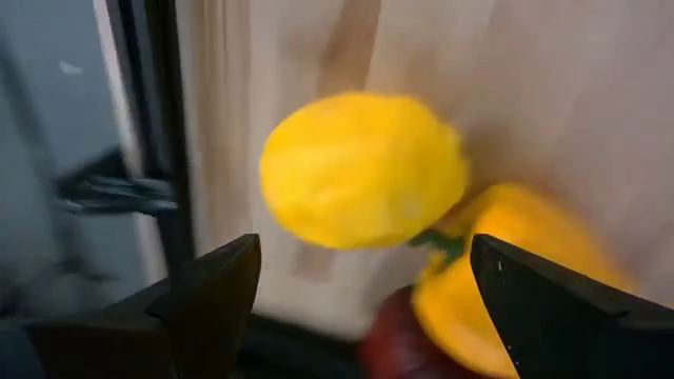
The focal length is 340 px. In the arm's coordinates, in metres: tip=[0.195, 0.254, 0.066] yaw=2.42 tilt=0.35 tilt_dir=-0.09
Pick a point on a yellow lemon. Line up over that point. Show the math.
Yellow lemon: pixel (363, 168)
Where the gripper would land: (377, 231)
Error right in the picture ≈ -0.006 m
Error up in the picture ≈ 0.021 m
Picture right, in the arm's axes = (cos(yaw), sin(yaw)) = (cos(2.42), sin(2.42)) = (-0.751, 0.661)
Picture up, in the arm's axes = (-sin(yaw), cos(yaw)) = (-0.661, -0.751)
Move = error right × picture right + error up × picture up = -0.006 × (-0.751, 0.661) + 0.021 × (-0.661, -0.751) = (-0.009, -0.020) m
Target = tip + move = (0.195, 0.254) + (-0.009, -0.020) = (0.186, 0.234) m
Distance to move = √((-0.009)² + (-0.020)²) = 0.022 m
Lined up to begin with (within 0.02 m)? 0.022 ≥ 0.02, so no
